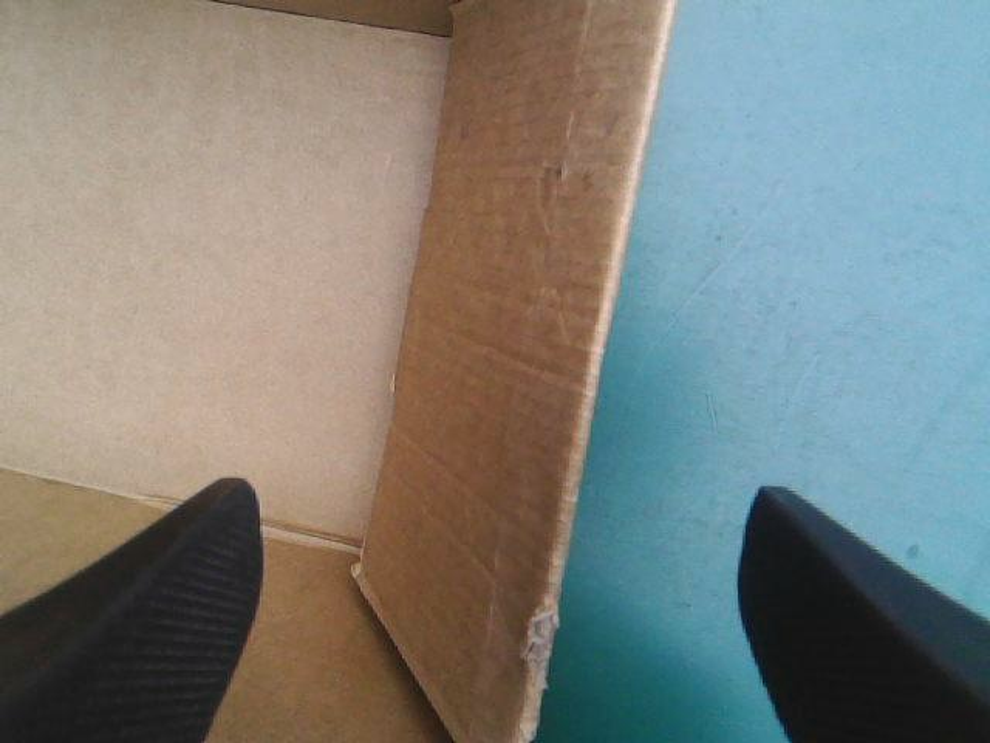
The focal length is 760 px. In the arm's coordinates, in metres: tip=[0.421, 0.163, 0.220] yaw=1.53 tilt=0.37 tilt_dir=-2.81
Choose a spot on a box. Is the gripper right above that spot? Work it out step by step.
Box: pixel (503, 356)
Where the gripper would land: (520, 495)
Offset right in the image ≈ -0.007 m
Offset up in the image ≈ 0.027 m
Image right, in the arm's axes = (cos(yaw), sin(yaw)) = (cos(1.53), sin(1.53)) = (0.041, 0.999)
Image up, in the arm's axes = (-sin(yaw), cos(yaw)) = (-0.999, 0.041)
Move = offset right * image right + offset up * image up = -0.007 * (0.041, 0.999) + 0.027 * (-0.999, 0.041) = (-0.027, -0.006) m
New position = tip + move = (0.421, 0.163) + (-0.027, -0.006) = (0.394, 0.157) m
Length of the move = sqrt((-0.027)^2 + (-0.006)^2) = 0.028 m
Lined up (within 0.02 m)? 0.028 >= 0.02, so no
